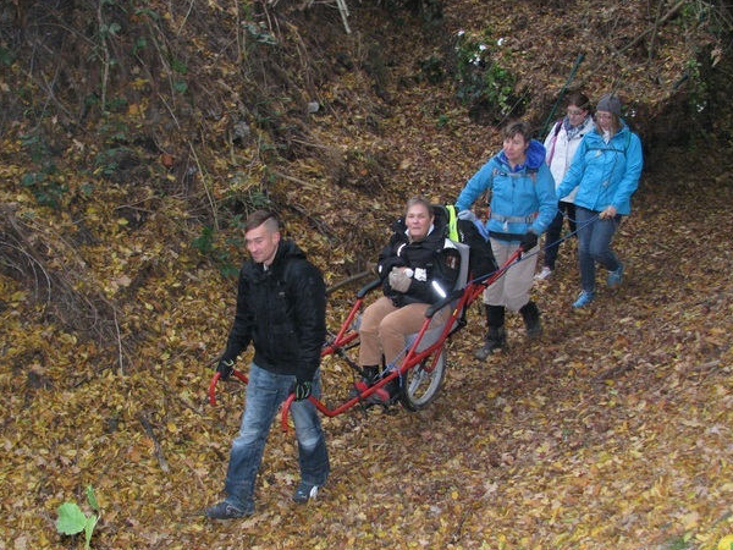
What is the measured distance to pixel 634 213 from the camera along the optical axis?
10357 millimetres

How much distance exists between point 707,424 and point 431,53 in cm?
847

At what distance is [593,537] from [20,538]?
3.77m

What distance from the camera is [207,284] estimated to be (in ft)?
25.3

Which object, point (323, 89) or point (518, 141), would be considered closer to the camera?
point (518, 141)

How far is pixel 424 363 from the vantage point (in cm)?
653

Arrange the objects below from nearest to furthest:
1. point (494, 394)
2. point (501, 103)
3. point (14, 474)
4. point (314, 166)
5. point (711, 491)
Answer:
point (711, 491) < point (14, 474) < point (494, 394) < point (314, 166) < point (501, 103)

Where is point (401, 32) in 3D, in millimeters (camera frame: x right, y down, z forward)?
(556, -3872, 12910)

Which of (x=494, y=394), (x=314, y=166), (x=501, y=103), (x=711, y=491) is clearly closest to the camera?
(x=711, y=491)

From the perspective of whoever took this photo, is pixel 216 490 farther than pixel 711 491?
Yes

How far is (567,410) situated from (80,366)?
397 centimetres

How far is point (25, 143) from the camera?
7694mm

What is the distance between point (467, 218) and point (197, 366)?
2660mm

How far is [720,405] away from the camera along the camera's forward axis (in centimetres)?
566

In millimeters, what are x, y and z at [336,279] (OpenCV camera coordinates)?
(-313, 45, 8441)

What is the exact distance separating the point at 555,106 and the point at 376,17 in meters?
4.05

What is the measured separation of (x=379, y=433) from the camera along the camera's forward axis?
6.63m

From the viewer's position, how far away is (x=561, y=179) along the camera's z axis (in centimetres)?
825

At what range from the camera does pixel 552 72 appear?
1082cm

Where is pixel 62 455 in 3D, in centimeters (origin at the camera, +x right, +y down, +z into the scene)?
(-227, 135, 605)

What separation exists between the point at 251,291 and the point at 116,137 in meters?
3.47

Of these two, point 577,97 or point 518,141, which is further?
point 577,97

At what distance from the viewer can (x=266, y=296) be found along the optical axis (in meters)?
5.33
